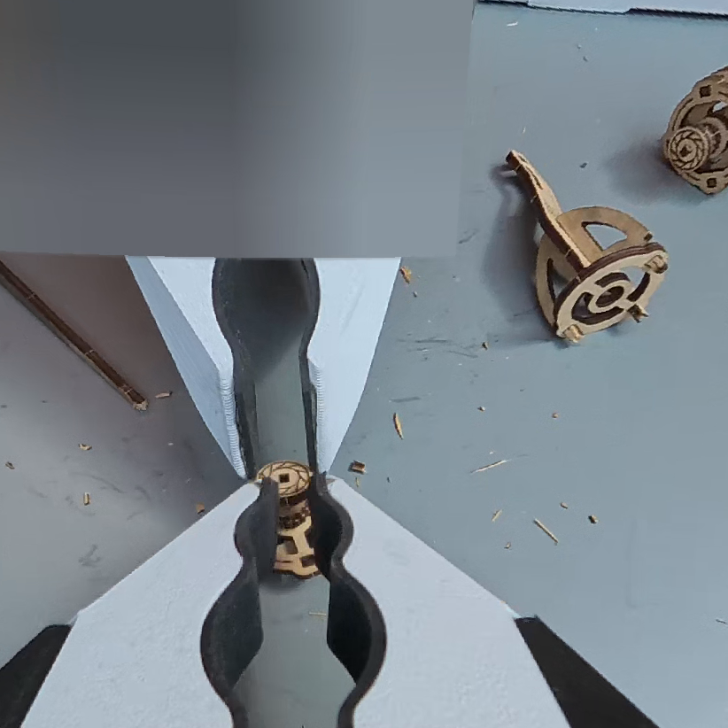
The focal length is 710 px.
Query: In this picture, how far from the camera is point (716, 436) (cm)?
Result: Maybe 19.8 cm.
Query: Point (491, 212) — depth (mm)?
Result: Looks like 252 mm.
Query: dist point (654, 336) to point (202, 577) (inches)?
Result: Approximately 6.5 in.
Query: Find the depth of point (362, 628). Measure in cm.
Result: It's roughly 9.2 cm from the lens.
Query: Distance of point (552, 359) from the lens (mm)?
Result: About 213 mm from the camera.
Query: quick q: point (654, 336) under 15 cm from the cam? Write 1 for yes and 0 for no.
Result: 0
